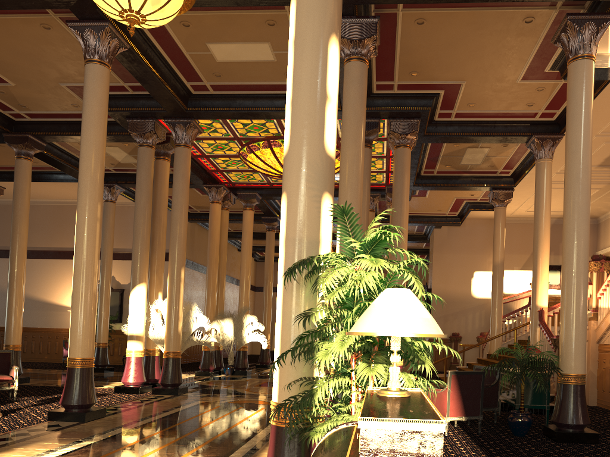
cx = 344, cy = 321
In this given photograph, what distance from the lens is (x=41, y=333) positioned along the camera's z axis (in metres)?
20.0

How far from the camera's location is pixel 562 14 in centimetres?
766

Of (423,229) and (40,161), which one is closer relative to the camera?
(40,161)

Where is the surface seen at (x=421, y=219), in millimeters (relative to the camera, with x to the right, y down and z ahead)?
(2944, -4001, 20533)

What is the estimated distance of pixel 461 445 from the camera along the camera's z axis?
6640 mm

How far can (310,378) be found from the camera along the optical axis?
311 cm

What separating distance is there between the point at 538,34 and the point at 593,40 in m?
1.20

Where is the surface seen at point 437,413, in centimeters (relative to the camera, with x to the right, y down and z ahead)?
(30, 30, 165)

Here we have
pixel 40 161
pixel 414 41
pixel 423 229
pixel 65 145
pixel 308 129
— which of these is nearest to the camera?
pixel 308 129

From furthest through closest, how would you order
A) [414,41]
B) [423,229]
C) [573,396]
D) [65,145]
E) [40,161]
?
[423,229], [40,161], [65,145], [414,41], [573,396]

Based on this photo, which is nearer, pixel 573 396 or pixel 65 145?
pixel 573 396

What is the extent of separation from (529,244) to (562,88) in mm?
11589

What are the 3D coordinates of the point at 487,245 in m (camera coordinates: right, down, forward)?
(5.78, -3.09, 21.28)

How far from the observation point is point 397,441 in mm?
1474

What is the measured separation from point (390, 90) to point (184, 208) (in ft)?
16.1

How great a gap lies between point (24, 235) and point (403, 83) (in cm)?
940

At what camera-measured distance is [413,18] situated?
25.7 ft

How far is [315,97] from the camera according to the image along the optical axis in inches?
131

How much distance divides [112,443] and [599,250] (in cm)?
1963

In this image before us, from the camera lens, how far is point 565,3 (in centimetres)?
740

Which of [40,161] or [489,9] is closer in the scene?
[489,9]

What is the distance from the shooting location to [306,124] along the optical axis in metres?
3.33

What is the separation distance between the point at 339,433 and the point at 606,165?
15092mm
